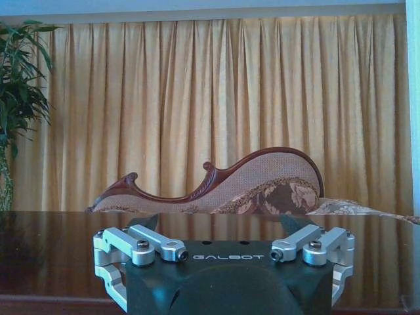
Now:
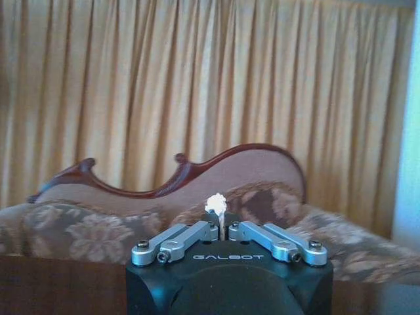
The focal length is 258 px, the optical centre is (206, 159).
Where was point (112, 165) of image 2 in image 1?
[149, 179]
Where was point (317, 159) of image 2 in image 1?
[334, 158]
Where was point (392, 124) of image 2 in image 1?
[402, 119]
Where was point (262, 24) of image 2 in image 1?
[268, 45]
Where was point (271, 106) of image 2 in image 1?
[284, 115]
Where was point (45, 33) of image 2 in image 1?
[88, 75]
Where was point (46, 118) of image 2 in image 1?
[92, 144]
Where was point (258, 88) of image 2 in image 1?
[271, 100]
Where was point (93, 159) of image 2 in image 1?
[135, 173]
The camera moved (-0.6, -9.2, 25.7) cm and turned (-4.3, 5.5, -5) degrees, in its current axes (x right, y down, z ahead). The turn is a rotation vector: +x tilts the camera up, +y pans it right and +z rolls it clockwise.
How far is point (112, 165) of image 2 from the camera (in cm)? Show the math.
Match in image 1: (149, 179)
Lens distortion: small
Corrected for the turn = (149, 179) rotated by (4.3, -5.5, 5) degrees = (122, 154)
Shift in y = 154 - 165 = -11 px
Pixels from centre = 154 - 159 = -5 px
Depth = (focal length * move down - pixels from centre * move ahead) / shift = (258 * (-9.2) - (-5) * 25.7) / (-11) = (-2373.6 - (-128.5)) / (-11) = -2245.1 / (-11) = 204.1 cm
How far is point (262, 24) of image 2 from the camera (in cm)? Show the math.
Match in image 1: (268, 45)
Lens distortion: small
Corrected for the turn = (268, 45) rotated by (4.3, -5.5, 5) degrees = (255, 29)
Shift in x = 255 - 262 = -7 px, too small to triangulate
Depth by eye: about 212.0 cm
